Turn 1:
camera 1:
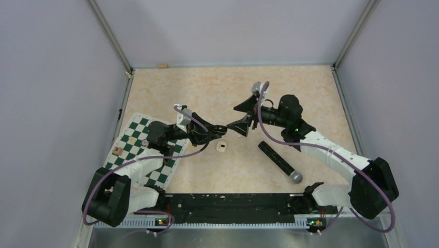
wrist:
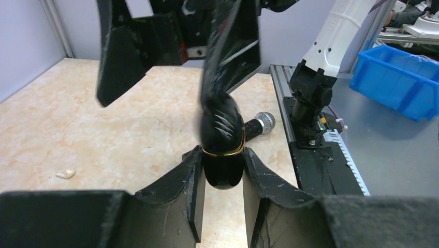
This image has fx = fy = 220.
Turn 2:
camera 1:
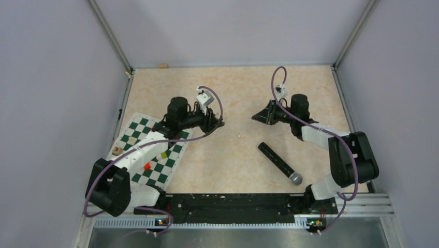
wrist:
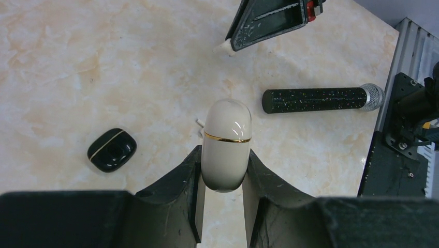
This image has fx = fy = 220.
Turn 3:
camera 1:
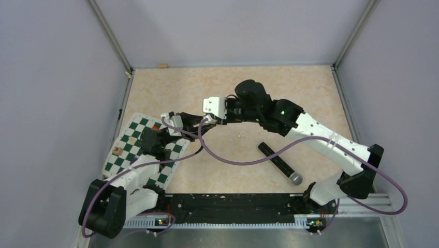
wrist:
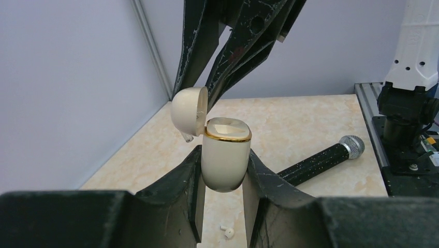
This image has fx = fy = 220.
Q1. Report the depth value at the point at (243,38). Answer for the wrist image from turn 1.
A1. Maybe 17.7 centimetres.

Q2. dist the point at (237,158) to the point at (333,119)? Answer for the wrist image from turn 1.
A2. Estimated: 54.5 centimetres.

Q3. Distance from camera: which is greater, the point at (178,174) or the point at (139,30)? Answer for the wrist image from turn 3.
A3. The more distant is the point at (139,30).

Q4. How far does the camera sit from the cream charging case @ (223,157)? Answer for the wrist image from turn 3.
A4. About 9.4 centimetres from the camera.

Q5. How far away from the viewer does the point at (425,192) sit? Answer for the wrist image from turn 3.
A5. 38.4 centimetres.

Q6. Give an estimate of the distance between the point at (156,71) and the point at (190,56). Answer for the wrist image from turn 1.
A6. Just about 54.0 centimetres.

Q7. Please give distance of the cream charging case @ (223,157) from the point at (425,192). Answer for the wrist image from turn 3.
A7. roughly 46.7 centimetres

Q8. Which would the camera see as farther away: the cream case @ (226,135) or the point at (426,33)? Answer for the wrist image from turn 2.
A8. The point at (426,33), I'd say.

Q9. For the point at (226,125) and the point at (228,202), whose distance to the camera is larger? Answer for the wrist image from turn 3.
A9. My answer is the point at (228,202).

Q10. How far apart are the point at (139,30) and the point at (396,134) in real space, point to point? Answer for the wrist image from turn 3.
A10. approx 86.6 centimetres

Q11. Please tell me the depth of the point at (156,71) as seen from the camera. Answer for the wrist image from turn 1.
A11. It's about 72.6 centimetres away.

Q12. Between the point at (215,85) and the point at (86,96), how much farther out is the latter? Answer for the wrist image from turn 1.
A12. The gap is 44.9 centimetres.

